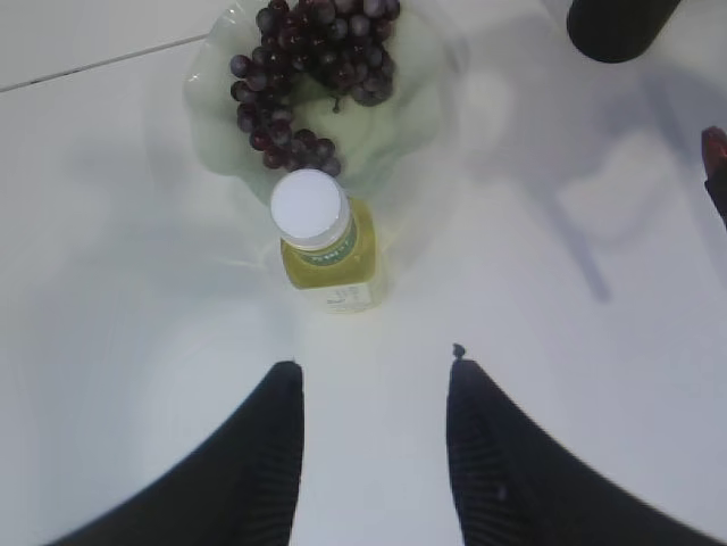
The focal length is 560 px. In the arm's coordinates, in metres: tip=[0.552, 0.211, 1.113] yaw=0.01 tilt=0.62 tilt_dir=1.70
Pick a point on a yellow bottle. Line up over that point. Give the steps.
Yellow bottle: pixel (332, 262)
Spot straight below the gripper: (403, 396)
Error right in the picture ≈ -0.038 m
Error up in the picture ≈ 0.077 m
Picture right, in the arm's axes = (cos(yaw), sin(yaw)) = (cos(0.01), sin(0.01)) = (1.000, 0.010)
Picture up, in the arm's axes = (-sin(yaw), cos(yaw)) = (-0.010, 1.000)
Move = error right · picture right + error up · picture up = -0.038 · (1.000, 0.010) + 0.077 · (-0.010, 1.000) = (-0.039, 0.077) m
Goal = tip + move = (0.552, 0.211) + (-0.039, 0.077) = (0.513, 0.288) m
Distance to move = √((-0.039)² + 0.077²) = 0.086 m
Lined up before moving (within 0.02 m)? 0.086 ≥ 0.02, so no
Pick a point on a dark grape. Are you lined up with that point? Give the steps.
Dark grape: pixel (241, 63)
Spot straight below the gripper: (403, 396)
Error right in the picture ≈ -0.134 m
Error up in the picture ≈ 0.274 m
Picture right, in the arm's axes = (cos(yaw), sin(yaw)) = (cos(0.01), sin(0.01)) = (1.000, 0.010)
Picture up, in the arm's axes = (-sin(yaw), cos(yaw)) = (-0.010, 1.000)
Move = error right · picture right + error up · picture up = -0.134 · (1.000, 0.010) + 0.274 · (-0.010, 1.000) = (-0.137, 0.273) m
Goal = tip + move = (0.552, 0.211) + (-0.137, 0.273) = (0.415, 0.484) m
Distance to move = √((-0.137)² + 0.273²) = 0.305 m
Lined up (within 0.02 m)? 0.305 ≥ 0.02, so no
